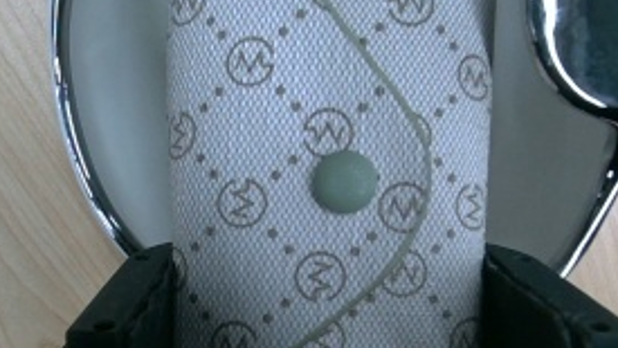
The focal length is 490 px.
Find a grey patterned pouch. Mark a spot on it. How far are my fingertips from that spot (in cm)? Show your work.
Where the fingertips would meet: at (323, 272), depth ≈ 11.2 cm
Grey patterned pouch: at (326, 200), depth ≈ 8.2 cm
Ahead = object depth - fingertip depth = 8.2 - 11.2 = -3.0 cm
Right of the fingertips ≈ -0.2 cm
Down from the fingertips ≈ -1.4 cm
Distance = √(ahead² + right² + down²) = √((-3.0)² + (-0.2)² + (-1.4)²) = 3.3 cm
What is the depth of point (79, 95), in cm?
10.6
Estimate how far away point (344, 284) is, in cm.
8.4
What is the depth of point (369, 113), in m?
0.081
